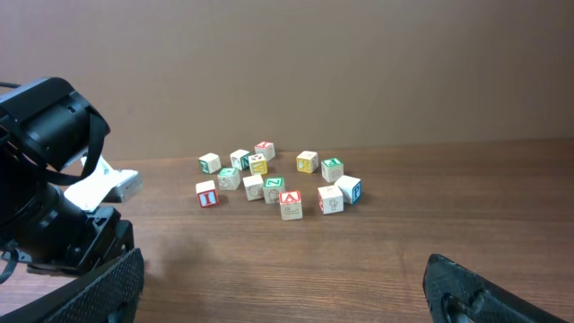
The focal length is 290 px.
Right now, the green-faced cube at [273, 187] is 0.362 m from the gripper tips.
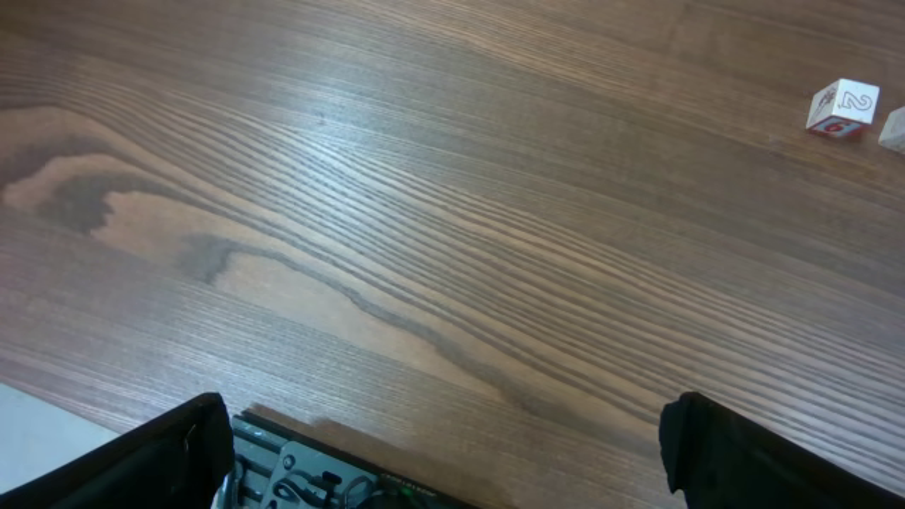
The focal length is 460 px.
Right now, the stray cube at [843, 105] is 0.413 m from the gripper tips.
